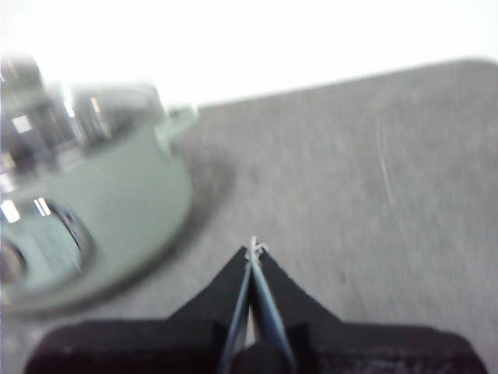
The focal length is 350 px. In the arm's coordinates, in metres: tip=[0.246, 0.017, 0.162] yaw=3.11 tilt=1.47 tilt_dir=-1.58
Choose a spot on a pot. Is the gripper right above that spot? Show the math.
Pot: pixel (86, 211)
Spot straight below the gripper: below the picture
Error right in the picture ≈ -0.139 m
Error up in the picture ≈ 0.129 m
Picture right, in the arm's axes = (cos(yaw), sin(yaw)) = (cos(3.11), sin(3.11)) = (-1.000, 0.032)
Picture up, in the arm's axes = (-sin(yaw), cos(yaw)) = (-0.032, -1.000)
Move = error right · picture right + error up · picture up = -0.139 · (-1.000, 0.032) + 0.129 · (-0.032, -1.000) = (0.135, -0.133) m
Goal = tip + move = (0.246, 0.017) + (0.135, -0.133) = (0.381, -0.116) m
Length of the move = √(0.135² + (-0.133)²) = 0.190 m
Lined up (within 0.02 m)? 0.190 ≥ 0.02, so no
